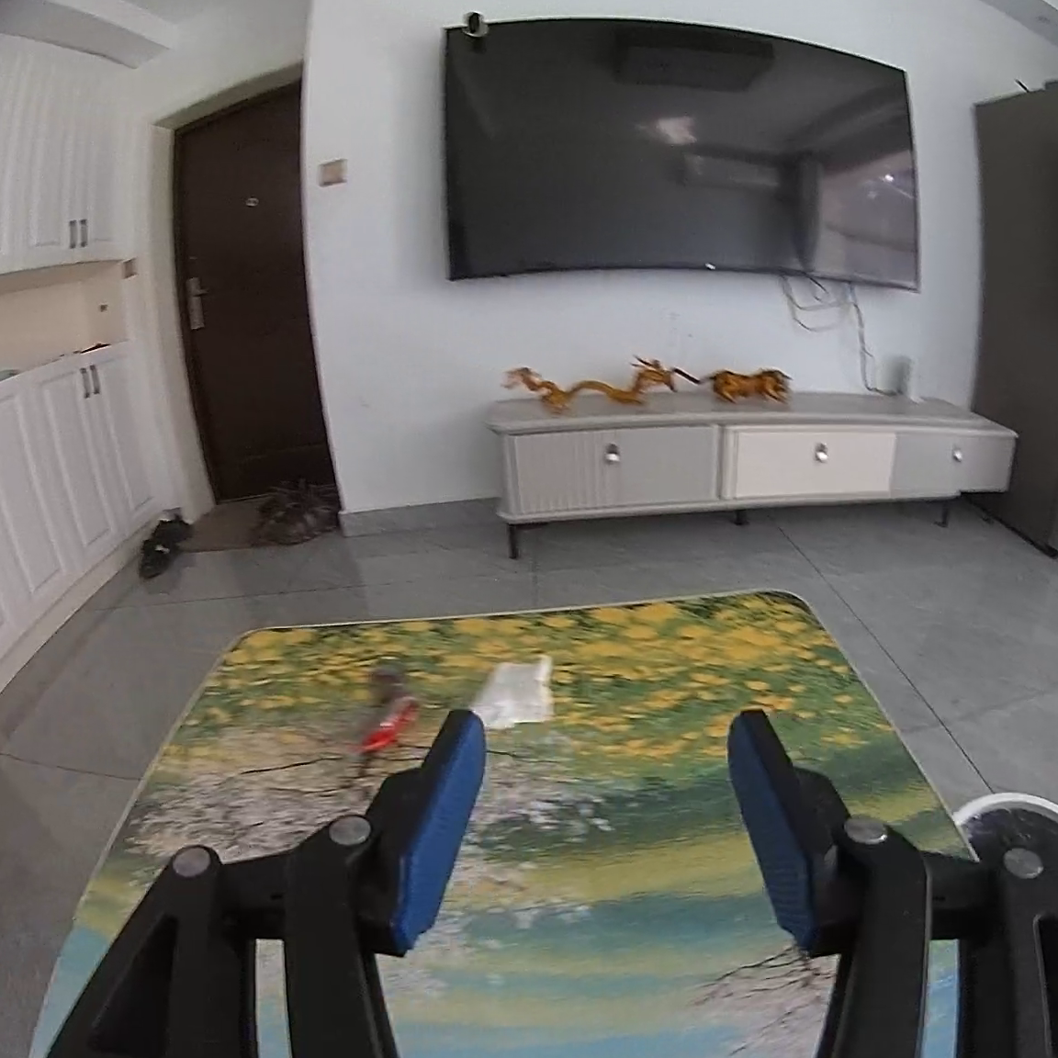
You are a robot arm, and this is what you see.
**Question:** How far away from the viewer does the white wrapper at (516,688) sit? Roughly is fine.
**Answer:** About 17 in from the camera.

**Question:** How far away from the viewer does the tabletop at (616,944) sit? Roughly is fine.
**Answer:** About 10 in from the camera.

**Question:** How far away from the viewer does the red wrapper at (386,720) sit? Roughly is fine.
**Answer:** About 15 in from the camera.

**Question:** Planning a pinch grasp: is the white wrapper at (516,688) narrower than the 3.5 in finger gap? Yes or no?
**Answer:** yes

